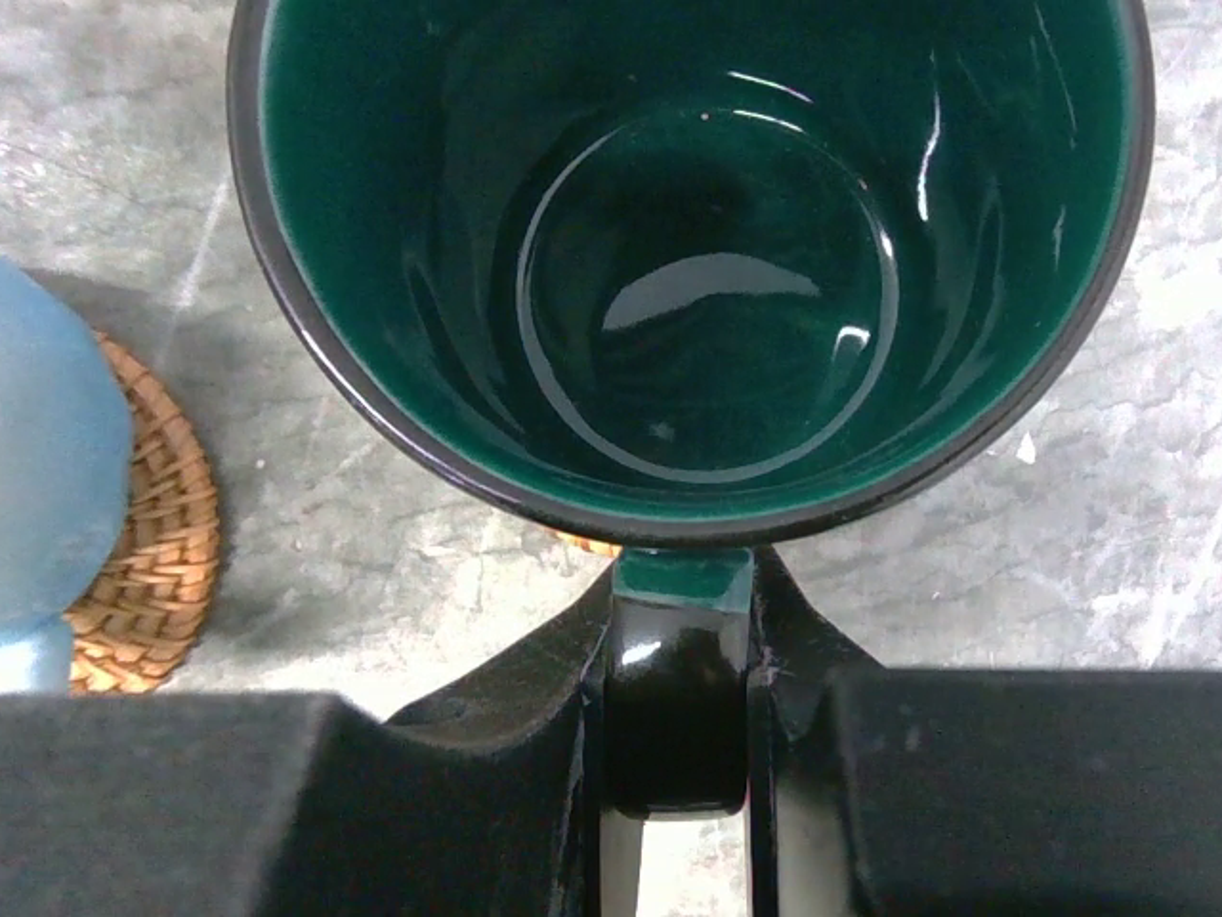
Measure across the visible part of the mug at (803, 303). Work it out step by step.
True size ≈ 8.3 cm
Edge pixels: (281, 303), (1102, 303)
Size in the image = 1102 − 281 = 821 px
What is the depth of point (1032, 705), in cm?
3.3
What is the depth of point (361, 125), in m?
0.10
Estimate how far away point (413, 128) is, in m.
0.11
